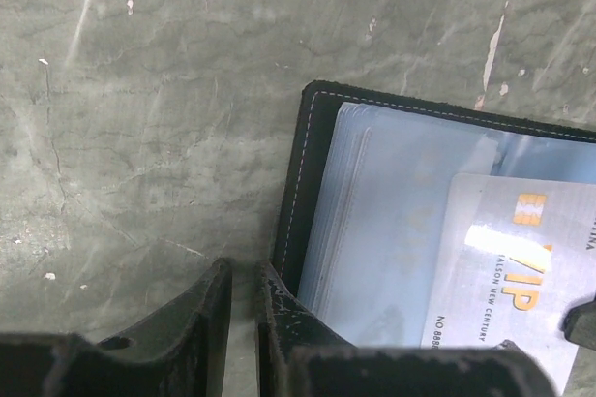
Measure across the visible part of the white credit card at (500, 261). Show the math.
True size ≈ 5.9 cm
Edge pixels: (441, 242), (594, 292)
Apparent size = √((594 − 441)² + (292 − 242)²) = 161 px
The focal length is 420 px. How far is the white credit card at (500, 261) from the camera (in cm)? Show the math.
Distance = focal length × true size / apparent size = 420 × 5.9 / 161 = 15.4 cm
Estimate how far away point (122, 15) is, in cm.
12.0
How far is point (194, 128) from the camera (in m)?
0.14
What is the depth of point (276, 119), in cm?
14.0
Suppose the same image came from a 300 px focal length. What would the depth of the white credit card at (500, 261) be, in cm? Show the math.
Distance = focal length × true size / apparent size = 300 × 5.9 / 161 = 11.0 cm
